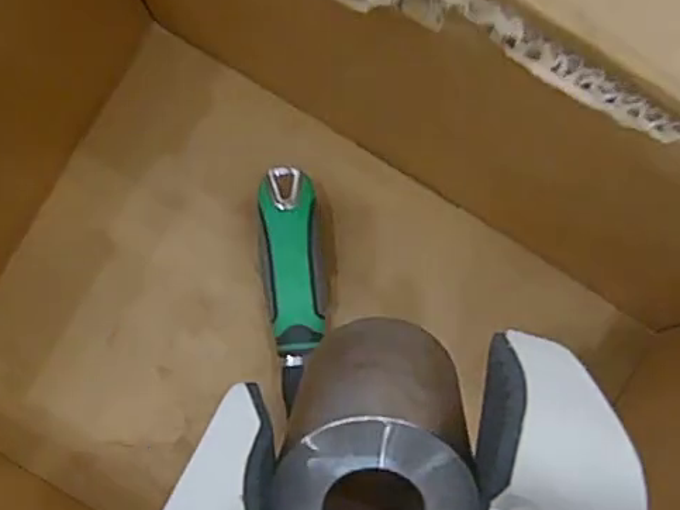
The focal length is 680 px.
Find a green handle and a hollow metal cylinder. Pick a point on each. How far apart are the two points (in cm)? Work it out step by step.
Green handle: pixel (286, 196), depth ~ 32.1 cm
Hollow metal cylinder: pixel (373, 490), depth ~ 11.1 cm
Difference across the image ~ 10.7 cm
Depth difference = 32.1 - 11.1 = 21.0 cm
Total distance = sqrt(difference across the image**2 + depth difference**2) = sqrt(10.7**2 + 21.0**2) = 23.6 cm
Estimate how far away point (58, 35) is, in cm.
27.7
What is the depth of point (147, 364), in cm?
33.2
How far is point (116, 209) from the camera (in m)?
0.333
